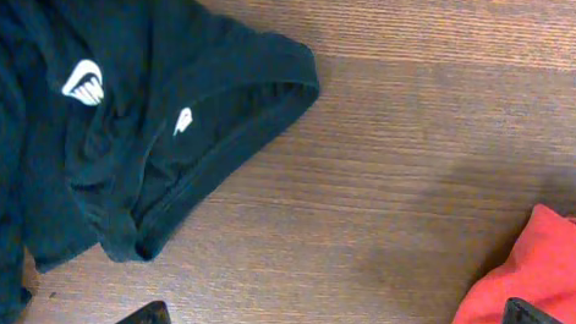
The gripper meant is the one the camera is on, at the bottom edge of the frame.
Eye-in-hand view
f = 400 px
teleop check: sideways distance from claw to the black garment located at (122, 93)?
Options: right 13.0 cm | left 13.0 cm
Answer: left 13.0 cm
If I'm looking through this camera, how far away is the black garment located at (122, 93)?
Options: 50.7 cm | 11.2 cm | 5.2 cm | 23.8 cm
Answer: 23.8 cm
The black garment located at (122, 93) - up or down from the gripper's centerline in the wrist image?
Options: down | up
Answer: up
